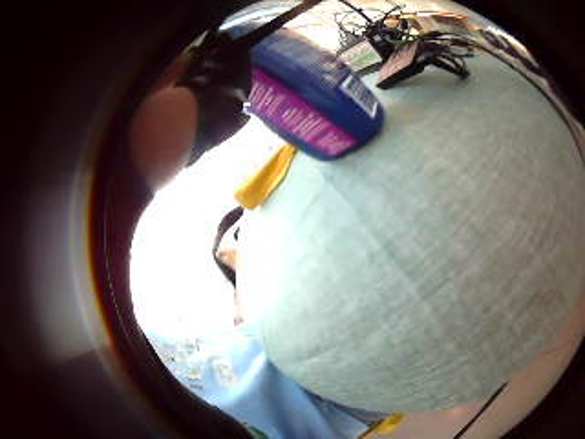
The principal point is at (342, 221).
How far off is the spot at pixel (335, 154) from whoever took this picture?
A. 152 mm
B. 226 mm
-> A. 152 mm
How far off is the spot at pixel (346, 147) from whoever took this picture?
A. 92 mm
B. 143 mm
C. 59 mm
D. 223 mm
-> B. 143 mm
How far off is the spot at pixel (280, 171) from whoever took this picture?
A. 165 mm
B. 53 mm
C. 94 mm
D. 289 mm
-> D. 289 mm
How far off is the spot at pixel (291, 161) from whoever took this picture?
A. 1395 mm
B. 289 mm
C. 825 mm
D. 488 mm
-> B. 289 mm
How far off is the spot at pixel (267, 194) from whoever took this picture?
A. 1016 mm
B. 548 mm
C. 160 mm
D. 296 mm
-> D. 296 mm
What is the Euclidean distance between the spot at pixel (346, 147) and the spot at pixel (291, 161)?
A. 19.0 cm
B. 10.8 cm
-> A. 19.0 cm
